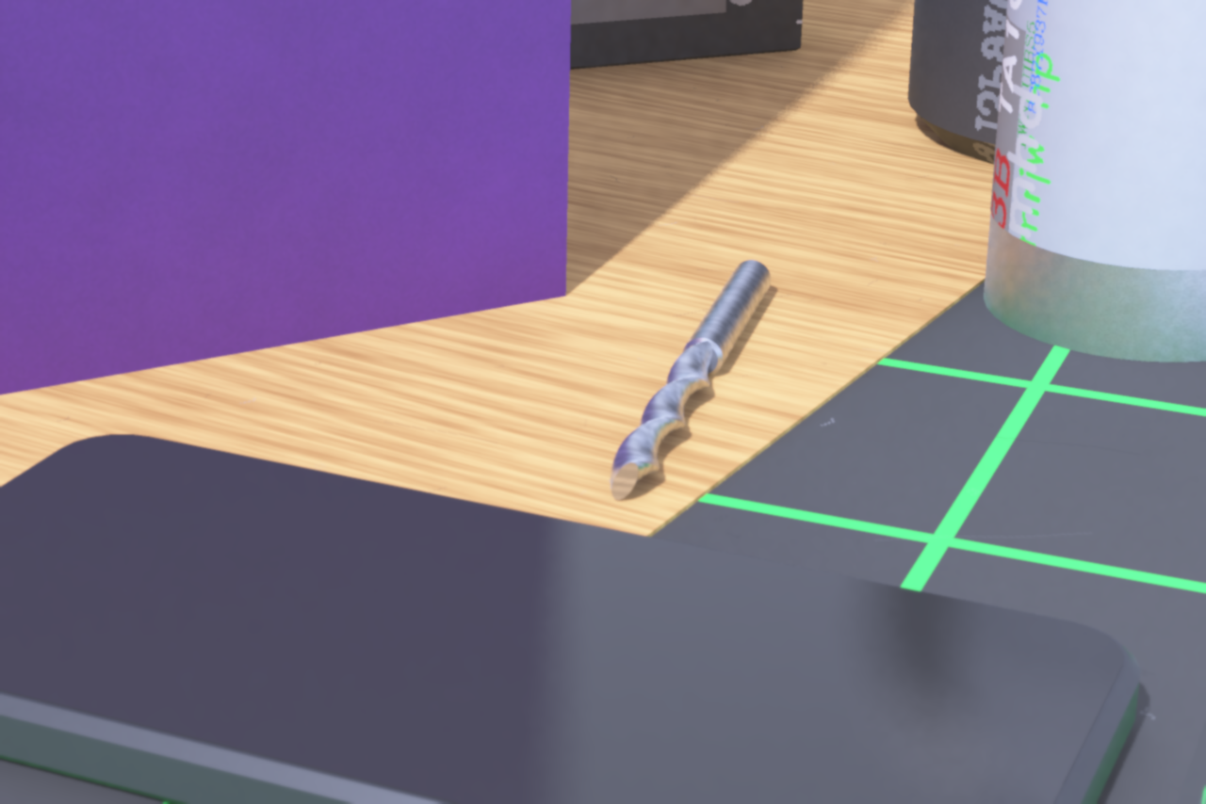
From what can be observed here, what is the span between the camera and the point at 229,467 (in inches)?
12.96

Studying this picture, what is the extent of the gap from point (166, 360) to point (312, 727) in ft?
0.411

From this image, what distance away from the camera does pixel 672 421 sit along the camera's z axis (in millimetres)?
355

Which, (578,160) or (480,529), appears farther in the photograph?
(578,160)

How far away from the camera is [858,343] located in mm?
398

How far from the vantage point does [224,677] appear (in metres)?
0.278

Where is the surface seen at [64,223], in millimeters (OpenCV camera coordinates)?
(-77, -25, 367)

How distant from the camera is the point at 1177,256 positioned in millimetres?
388

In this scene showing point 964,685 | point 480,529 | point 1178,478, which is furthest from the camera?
point 1178,478

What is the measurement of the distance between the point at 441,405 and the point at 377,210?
0.123ft

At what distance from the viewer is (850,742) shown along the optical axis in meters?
0.268

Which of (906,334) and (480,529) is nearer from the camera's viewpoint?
(480,529)

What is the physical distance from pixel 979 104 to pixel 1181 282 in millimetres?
96

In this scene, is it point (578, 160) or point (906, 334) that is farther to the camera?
point (578, 160)

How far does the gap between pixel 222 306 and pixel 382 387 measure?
28mm

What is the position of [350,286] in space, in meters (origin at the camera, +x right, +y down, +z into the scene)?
(-0.039, -0.018, 0.393)

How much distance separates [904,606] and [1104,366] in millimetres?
108

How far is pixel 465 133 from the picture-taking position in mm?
394

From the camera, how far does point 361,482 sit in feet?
1.069

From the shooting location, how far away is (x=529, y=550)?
309 mm

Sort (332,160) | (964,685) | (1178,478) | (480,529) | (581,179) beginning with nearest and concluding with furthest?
(964,685)
(480,529)
(1178,478)
(332,160)
(581,179)

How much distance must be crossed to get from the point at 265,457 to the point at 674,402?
0.189 feet

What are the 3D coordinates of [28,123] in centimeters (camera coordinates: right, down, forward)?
(-8.0, -3.9, 35.9)
